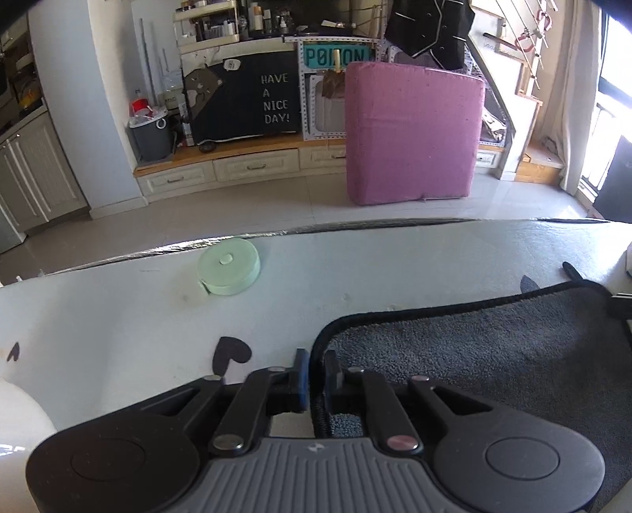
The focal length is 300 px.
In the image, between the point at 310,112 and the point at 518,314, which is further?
the point at 310,112

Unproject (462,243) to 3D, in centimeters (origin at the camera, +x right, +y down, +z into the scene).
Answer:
(14.0, -4.2, 25.3)

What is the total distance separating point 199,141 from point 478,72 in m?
1.679

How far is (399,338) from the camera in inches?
7.13

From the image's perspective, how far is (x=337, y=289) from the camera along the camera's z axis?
0.223 m

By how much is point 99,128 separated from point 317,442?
1856 millimetres

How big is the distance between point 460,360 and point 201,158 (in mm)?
1671

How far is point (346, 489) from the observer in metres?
0.048

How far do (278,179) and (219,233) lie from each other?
0.527m

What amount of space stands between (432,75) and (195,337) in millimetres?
1465

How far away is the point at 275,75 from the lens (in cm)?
121.6

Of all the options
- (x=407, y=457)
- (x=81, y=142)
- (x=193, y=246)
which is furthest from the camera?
(x=81, y=142)

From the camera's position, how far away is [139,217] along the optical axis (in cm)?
153.1

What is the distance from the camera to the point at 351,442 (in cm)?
6.2

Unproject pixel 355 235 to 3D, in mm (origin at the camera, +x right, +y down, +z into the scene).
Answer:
(36, -47, 259)

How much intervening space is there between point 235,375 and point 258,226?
4.186 ft

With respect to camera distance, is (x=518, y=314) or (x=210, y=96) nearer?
(x=518, y=314)

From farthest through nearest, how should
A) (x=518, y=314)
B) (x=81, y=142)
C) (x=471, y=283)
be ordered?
(x=81, y=142) > (x=471, y=283) > (x=518, y=314)

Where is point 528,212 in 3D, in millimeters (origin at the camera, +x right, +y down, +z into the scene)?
(1417, -501, 1529)

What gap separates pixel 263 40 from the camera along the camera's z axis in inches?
41.47

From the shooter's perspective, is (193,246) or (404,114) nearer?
(193,246)

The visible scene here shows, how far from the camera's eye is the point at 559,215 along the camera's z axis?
1543 millimetres

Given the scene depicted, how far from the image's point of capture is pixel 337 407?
0.312 ft
